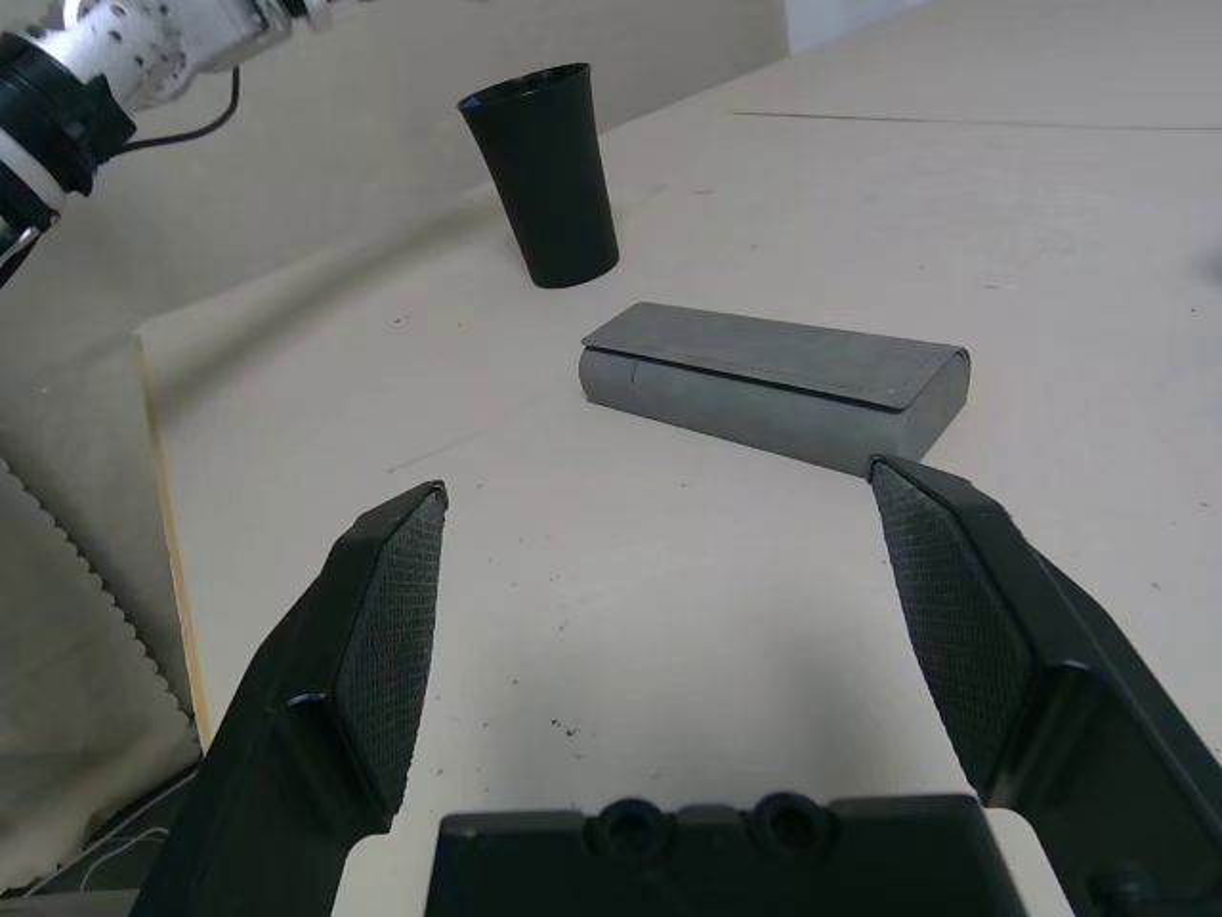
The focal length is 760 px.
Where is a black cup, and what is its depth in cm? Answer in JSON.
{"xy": [531, 123], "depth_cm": 37.7}
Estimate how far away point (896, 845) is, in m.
0.059
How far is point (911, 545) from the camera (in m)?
0.112
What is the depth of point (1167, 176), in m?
0.374
